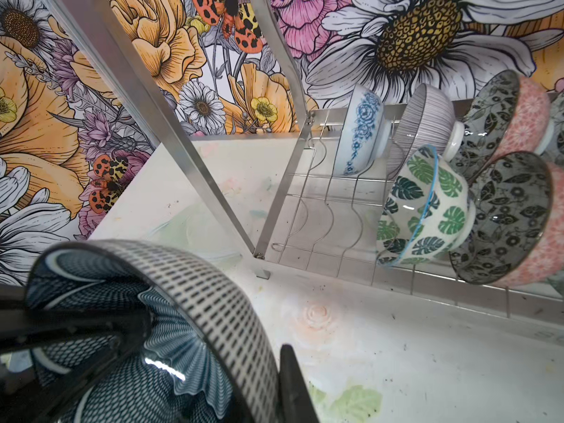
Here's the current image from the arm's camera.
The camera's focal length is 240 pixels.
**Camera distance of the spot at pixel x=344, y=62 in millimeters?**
The camera is separated from the spot at pixel x=344, y=62 by 419 mm.

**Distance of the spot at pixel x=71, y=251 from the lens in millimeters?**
The depth of the spot at pixel x=71, y=251 is 72 mm.

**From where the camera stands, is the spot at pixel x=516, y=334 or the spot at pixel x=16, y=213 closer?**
Comparing the spot at pixel x=516, y=334 and the spot at pixel x=16, y=213, the smaller distance from the camera belongs to the spot at pixel x=516, y=334.

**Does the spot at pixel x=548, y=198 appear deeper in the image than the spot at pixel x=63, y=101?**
No

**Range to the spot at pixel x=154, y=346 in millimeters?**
The spot at pixel x=154, y=346 sits 118 mm from the camera.

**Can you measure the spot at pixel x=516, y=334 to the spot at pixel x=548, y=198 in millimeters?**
The spot at pixel x=516, y=334 and the spot at pixel x=548, y=198 are 127 mm apart.

